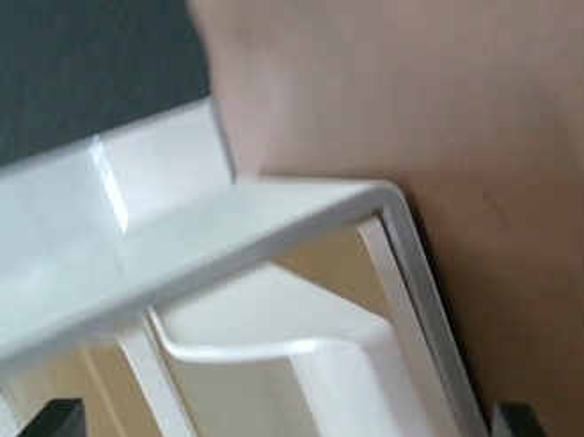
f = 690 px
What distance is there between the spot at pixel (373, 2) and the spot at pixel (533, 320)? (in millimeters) They're about 164 millimeters apart.
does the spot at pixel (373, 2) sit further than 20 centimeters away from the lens Yes
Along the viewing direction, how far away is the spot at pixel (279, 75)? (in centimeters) About 51.0 centimeters.
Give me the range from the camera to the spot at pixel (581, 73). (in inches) The depth is 8.2 inches.
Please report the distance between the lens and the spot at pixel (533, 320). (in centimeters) Approximately 29.9 centimeters.
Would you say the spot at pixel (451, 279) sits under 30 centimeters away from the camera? No
